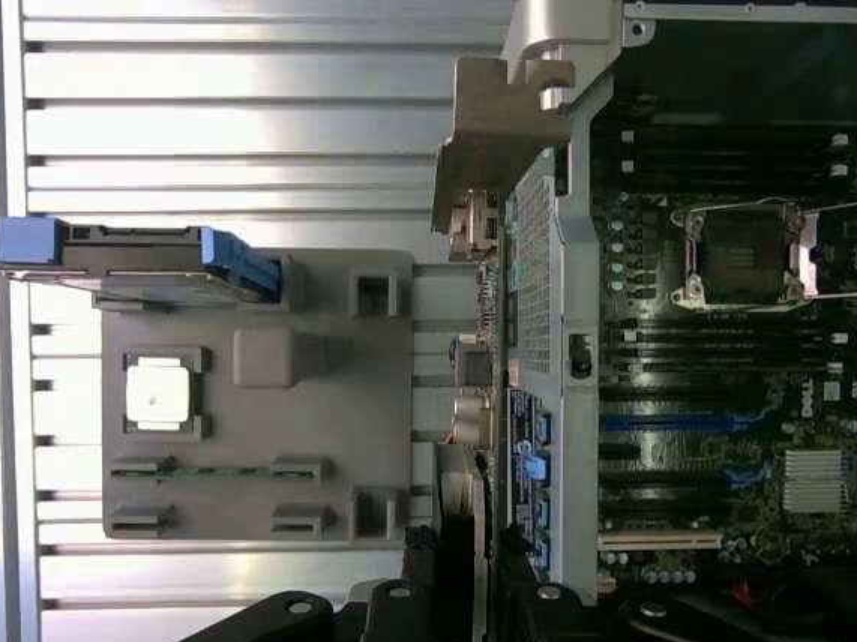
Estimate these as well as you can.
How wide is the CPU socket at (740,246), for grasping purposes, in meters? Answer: 0.079 m
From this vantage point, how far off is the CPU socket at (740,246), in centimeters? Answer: 41.1 cm
